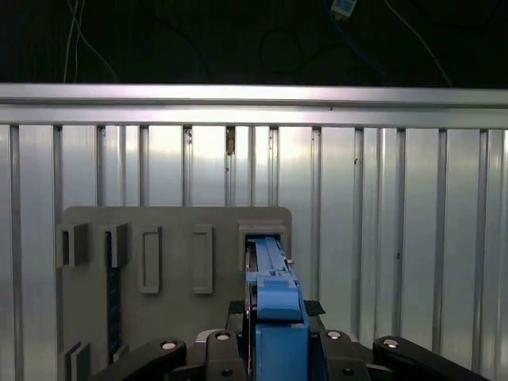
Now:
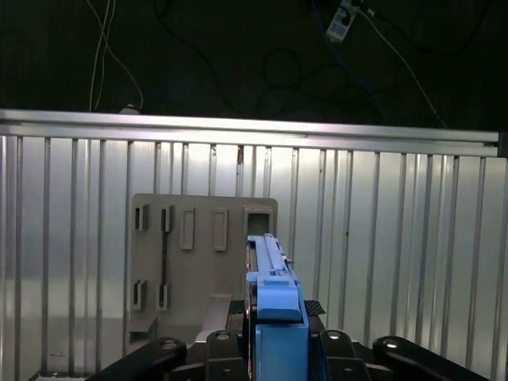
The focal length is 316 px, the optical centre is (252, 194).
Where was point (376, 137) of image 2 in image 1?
[439, 107]
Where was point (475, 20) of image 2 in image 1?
out of view
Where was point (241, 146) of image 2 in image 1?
[231, 127]
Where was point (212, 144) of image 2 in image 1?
[185, 126]
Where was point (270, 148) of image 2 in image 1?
[276, 128]
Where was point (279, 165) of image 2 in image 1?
[291, 155]
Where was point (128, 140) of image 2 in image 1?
[55, 125]
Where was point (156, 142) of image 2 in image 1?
[98, 126]
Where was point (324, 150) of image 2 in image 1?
[360, 129]
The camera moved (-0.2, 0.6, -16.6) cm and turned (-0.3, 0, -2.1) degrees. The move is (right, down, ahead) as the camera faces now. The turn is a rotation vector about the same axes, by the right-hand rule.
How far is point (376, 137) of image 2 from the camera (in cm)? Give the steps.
In image 1: (439, 107)
Lens distortion: small
With the camera's turn undone = (439, 107) rotated by (0.3, 0, 2.1) degrees = (442, 112)
Shift in x = 442 - 376 = 66 px
Pixels from centre = 442 - 252 = 190 px
Depth = (focal length * move right - pixels from centre * move ahead) / shift = (316 * (-0.2) - 190 * (-16.6)) / 66 = (-63.2 - (-3154)) / 66 = 3090.8 / 66 = 46.8 cm
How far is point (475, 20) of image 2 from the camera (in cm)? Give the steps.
In image 1: out of view, so can't triangulate
Estimated depth ~ 127.2 cm
